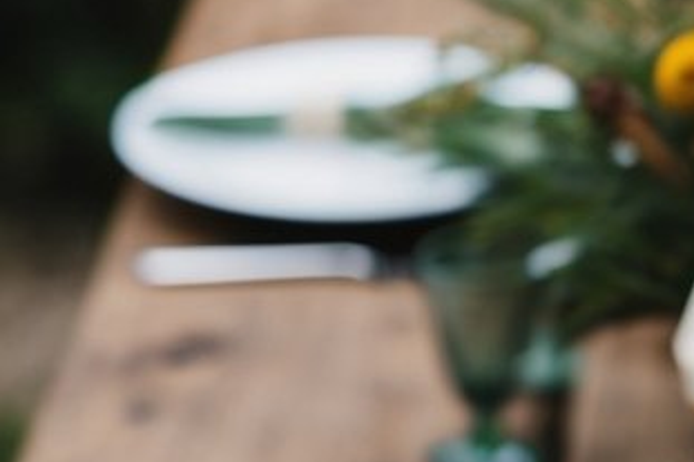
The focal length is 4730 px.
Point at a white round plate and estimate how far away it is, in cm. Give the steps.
Pixel: (315, 161)
Edges: (114, 143), (576, 94)
Apparent span = √((576 − 114)² + (143 − 94)²) = 465 px
True span ≈ 23.3 cm
Depth = focal length × true span / apparent span = 4730 × 23.3 / 465 = 237.0 cm
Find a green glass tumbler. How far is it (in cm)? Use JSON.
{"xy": [480, 353], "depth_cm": 202.3}
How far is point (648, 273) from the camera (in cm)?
201.4
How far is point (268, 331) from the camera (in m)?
2.246
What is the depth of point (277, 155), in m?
2.378
